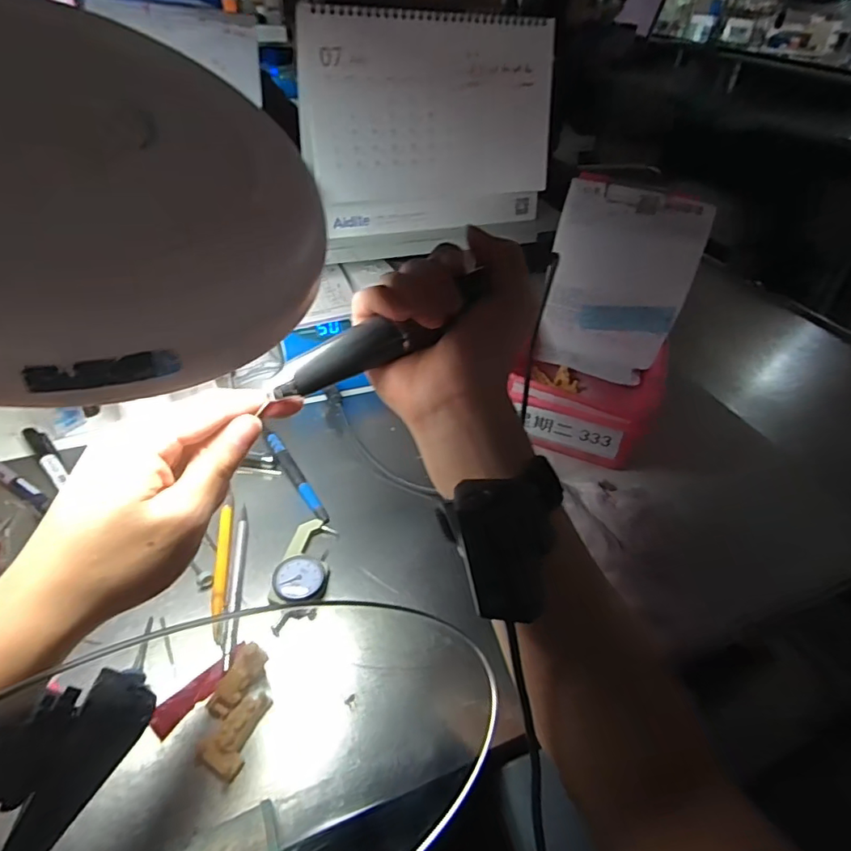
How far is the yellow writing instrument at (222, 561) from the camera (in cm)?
40.1
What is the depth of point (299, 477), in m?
0.47
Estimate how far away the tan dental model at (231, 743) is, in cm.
31.6
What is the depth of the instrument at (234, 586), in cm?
39.2
